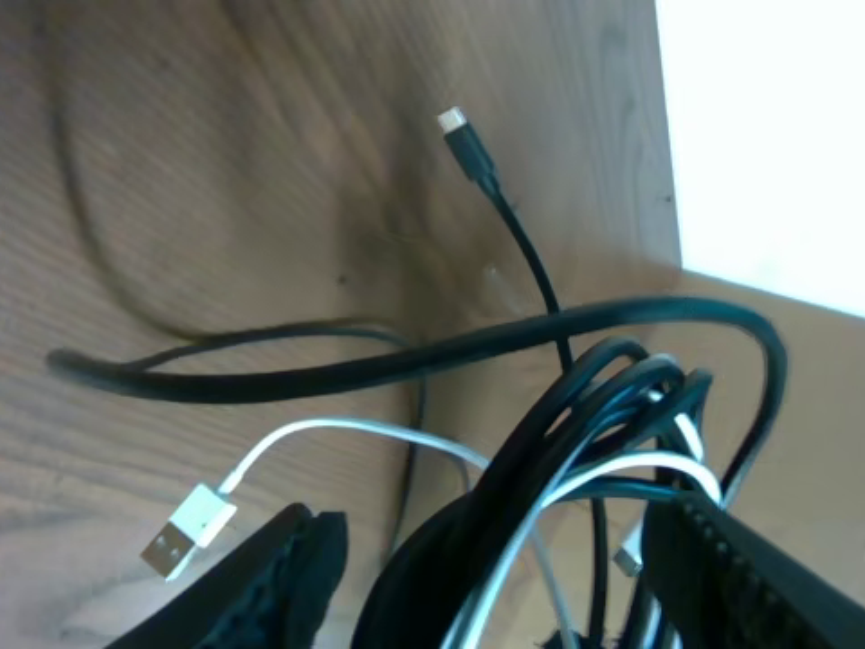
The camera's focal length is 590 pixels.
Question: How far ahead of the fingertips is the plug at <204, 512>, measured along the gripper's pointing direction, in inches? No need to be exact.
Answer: 6 in

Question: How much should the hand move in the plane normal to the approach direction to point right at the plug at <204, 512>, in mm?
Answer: left 137 mm, down 144 mm

